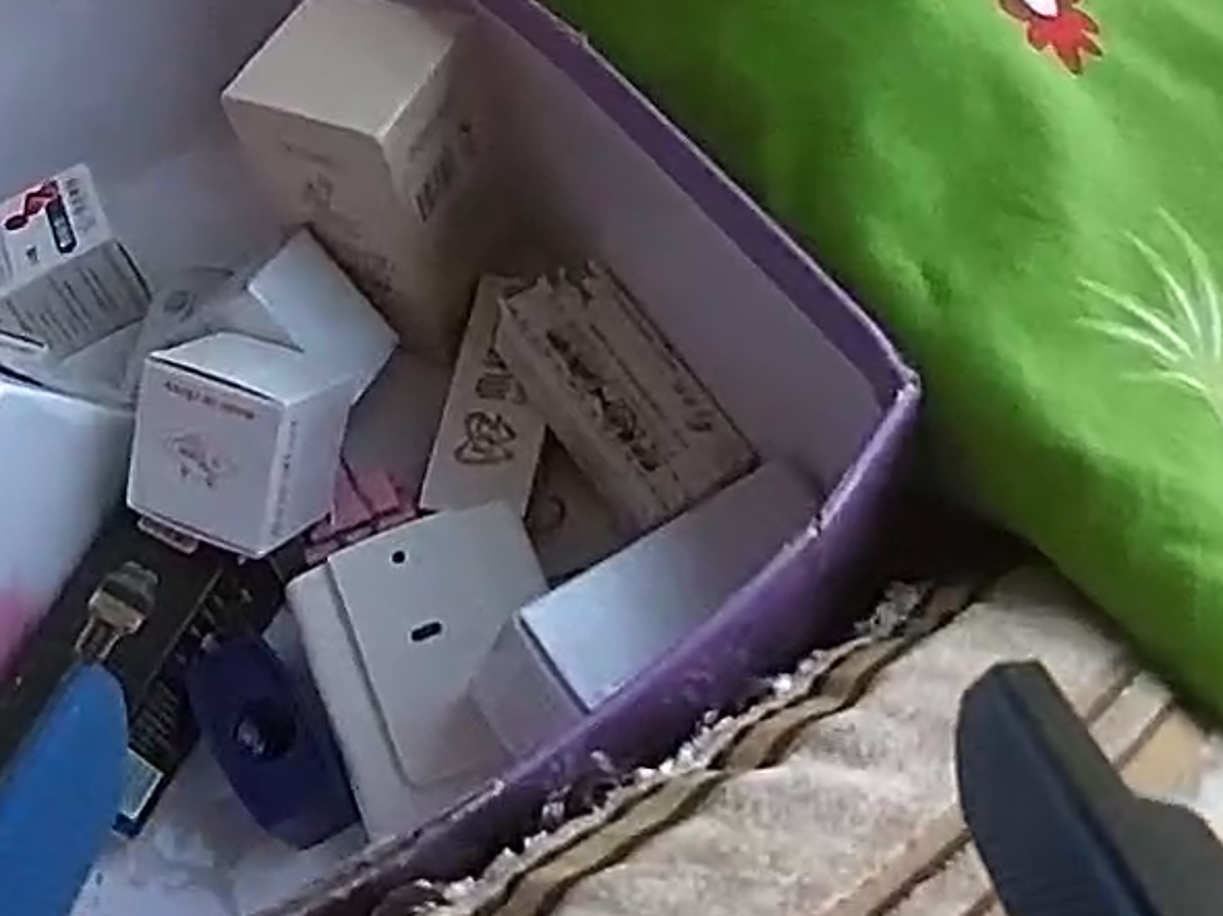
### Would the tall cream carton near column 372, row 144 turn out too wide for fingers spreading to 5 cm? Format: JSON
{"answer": true}

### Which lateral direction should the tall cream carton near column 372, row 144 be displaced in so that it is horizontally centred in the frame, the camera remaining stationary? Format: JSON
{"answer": "right"}

